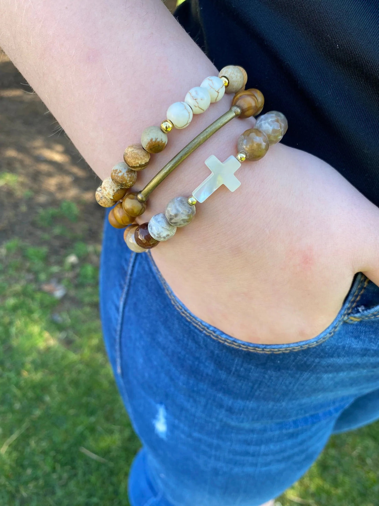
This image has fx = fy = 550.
Estimate the actual length of the stacked bracelet seen at 218,168. Round it.
6 centimeters
